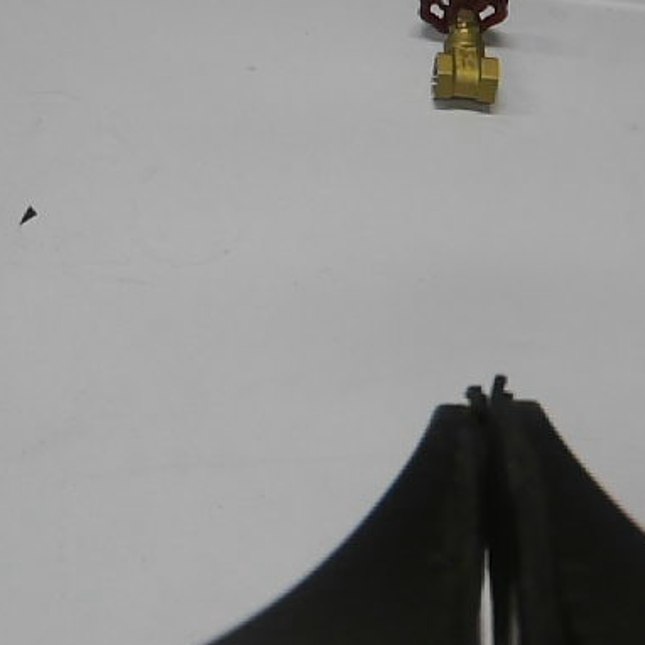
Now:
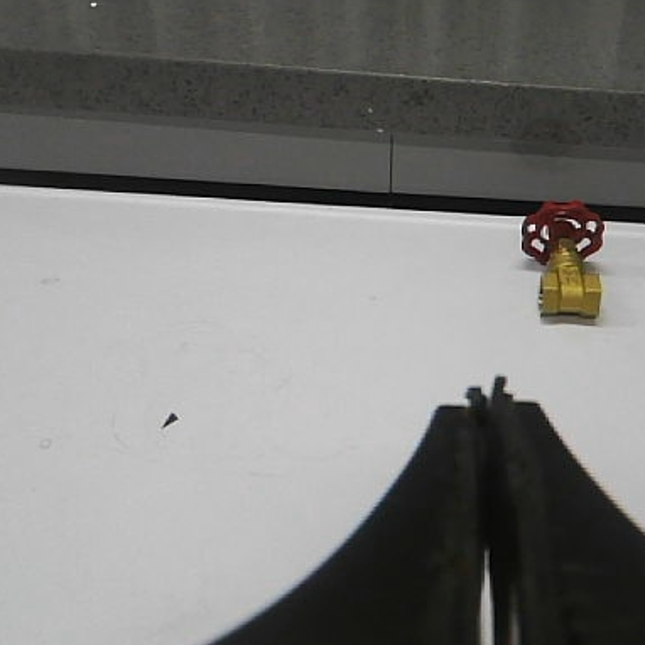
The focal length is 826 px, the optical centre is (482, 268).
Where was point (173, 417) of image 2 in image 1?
[30, 212]
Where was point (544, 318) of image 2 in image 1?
[437, 102]
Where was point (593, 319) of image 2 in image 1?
[488, 106]
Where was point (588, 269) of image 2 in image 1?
[487, 46]
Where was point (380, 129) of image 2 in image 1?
out of view
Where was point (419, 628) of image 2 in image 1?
on the gripper
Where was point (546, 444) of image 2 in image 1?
on the gripper
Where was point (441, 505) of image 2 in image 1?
on the gripper
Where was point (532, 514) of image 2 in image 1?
on the gripper
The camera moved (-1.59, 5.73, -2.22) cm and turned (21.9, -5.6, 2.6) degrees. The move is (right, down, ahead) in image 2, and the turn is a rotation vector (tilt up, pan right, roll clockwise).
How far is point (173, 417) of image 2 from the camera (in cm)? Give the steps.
Same point in image 1: (30, 212)
Lens distortion: small
With the camera's turn undone = (30, 212) rotated by (-21.9, 5.6, -2.6) degrees = (115, 551)
Parallax in y = 551 - 417 = 134 px
Pixels from centre = 551 - 268 = 283 px
Depth = (focal length × move down - pixels from centre × move ahead) / parallax = (826 × 5.73 - 283 × (-2.22)) / 134 = (4732.98 - (-628.26)) / 134 = 5361.24 / 134 = 40.0 cm
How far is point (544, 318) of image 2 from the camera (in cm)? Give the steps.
Same point in image 1: (437, 102)
Lens distortion: small
With the camera's turn undone = (437, 102) rotated by (-21.9, 5.6, -2.6) degrees = (519, 422)
Parallax in y = 422 - 318 = 104 px
Pixels from centre = 422 - 268 = 154 px
Depth = (focal length × move down - pixels from centre × move ahead) / parallax = (826 × 5.73 - 154 × (-2.22)) / 104 = (4732.98 - (-341.88)) / 104 = 5074.86 / 104 = 48.8 cm
